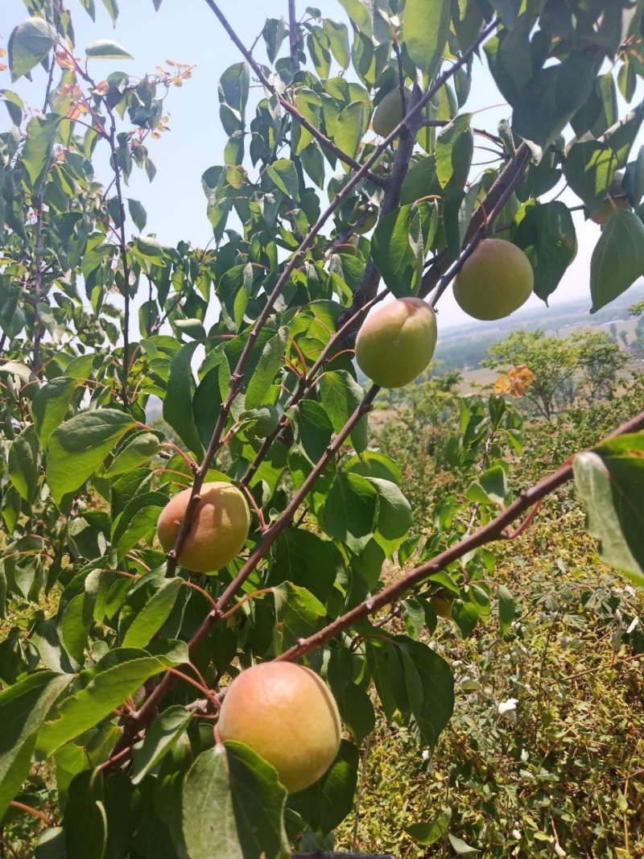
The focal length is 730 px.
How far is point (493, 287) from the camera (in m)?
0.376
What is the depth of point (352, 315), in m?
0.487
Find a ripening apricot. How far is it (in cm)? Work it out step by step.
Location: (284, 720)
Edges: (240, 675), (327, 769)
Apparent span = √((327 − 240)² + (769 − 675)²) = 128 px
Real span ≈ 5.2 cm
Depth = focal length × real span / apparent span = 730 × 5.2 / 128 = 29.7 cm
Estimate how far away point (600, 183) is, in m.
0.367
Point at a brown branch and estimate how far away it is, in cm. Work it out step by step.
Location: (236, 386)
Edges: (113, 753), (493, 21)
Apparent span = √((493 − 113)² + (753 − 21)²) = 825 px
Real span ≈ 41.2 cm
Depth = focal length × real span / apparent span = 730 × 41.2 / 825 = 36.5 cm
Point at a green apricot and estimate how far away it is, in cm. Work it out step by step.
Location: (397, 342)
Edges: (372, 380), (423, 302)
Apparent span = √((423 − 372)² + (380 − 302)²) = 93 px
Real span ≈ 4.7 cm
Depth = focal length × real span / apparent span = 730 × 4.7 / 93 = 36.9 cm
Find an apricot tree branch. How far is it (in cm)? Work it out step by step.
Location: (291, 270)
Edges: (166, 571), (497, 22)
Apparent span = √((497 − 166)² + (571 − 22)²) = 641 px
Real span ≈ 31.8 cm
Depth = focal length × real span / apparent span = 730 × 31.8 / 641 = 36.2 cm
